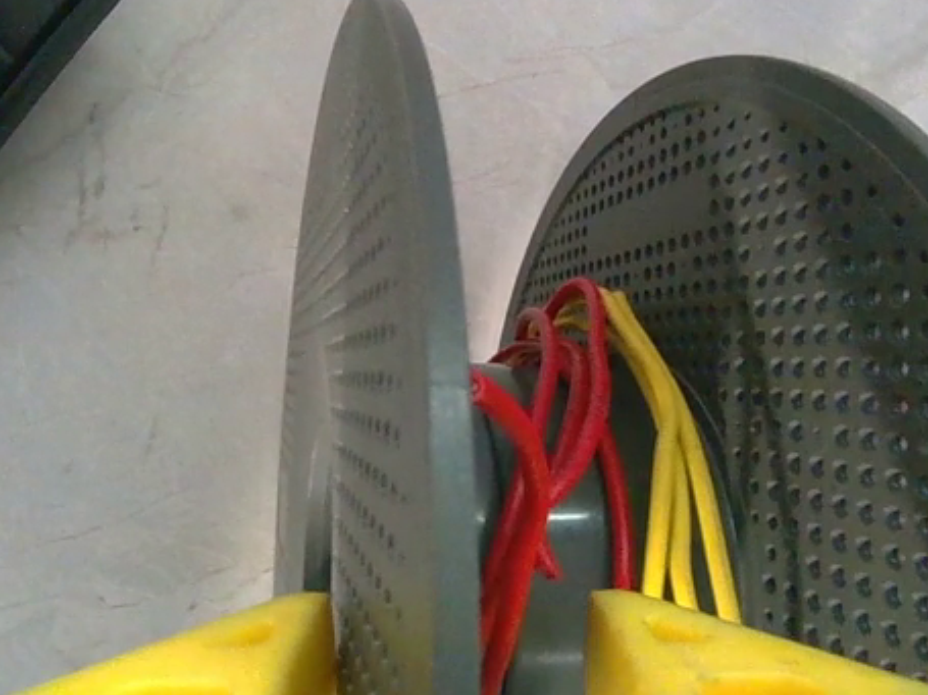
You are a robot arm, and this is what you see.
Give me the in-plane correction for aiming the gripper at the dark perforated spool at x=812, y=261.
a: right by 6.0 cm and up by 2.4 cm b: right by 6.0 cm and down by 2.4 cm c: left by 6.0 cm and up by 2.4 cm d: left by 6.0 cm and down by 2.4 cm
a
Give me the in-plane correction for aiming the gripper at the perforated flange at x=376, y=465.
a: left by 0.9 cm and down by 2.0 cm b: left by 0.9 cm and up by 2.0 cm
b
